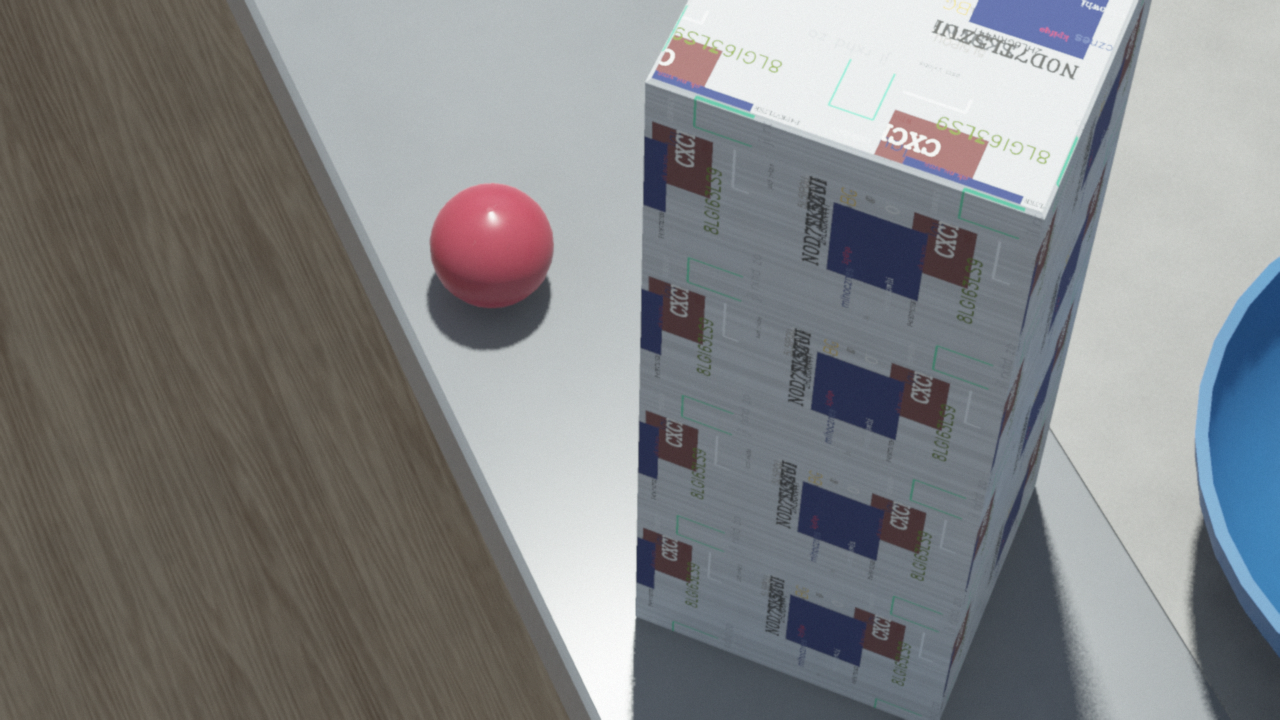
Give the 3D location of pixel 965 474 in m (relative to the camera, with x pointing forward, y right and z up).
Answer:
(0.617, 0.065, -0.023)

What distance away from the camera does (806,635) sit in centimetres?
70.2

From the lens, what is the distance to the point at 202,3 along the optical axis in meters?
1.939

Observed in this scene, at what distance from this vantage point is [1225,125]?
0.808m

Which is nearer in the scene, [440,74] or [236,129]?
[440,74]

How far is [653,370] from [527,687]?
107.1 centimetres

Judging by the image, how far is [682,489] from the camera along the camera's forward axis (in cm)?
67.0

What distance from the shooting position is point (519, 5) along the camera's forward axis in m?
0.828

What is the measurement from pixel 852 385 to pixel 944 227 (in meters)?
0.064

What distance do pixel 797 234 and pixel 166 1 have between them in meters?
1.420

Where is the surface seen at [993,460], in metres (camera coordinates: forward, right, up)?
(0.610, 0.070, -0.020)

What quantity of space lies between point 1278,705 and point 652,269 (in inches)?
8.32

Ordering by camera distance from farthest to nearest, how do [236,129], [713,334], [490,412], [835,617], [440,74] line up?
[236,129]
[440,74]
[490,412]
[835,617]
[713,334]

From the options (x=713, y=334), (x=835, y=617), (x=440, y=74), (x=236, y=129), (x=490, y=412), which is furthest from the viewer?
(x=236, y=129)

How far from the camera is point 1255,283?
2.376 ft

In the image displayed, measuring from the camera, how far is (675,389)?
2.088 feet

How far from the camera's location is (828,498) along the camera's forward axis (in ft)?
2.123

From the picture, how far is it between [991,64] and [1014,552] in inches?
8.36

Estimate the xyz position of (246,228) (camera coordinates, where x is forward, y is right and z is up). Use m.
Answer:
(1.848, -0.236, 0.079)

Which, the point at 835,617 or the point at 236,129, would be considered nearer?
the point at 835,617

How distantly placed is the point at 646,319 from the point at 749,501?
0.062m

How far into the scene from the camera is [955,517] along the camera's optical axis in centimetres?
63.2
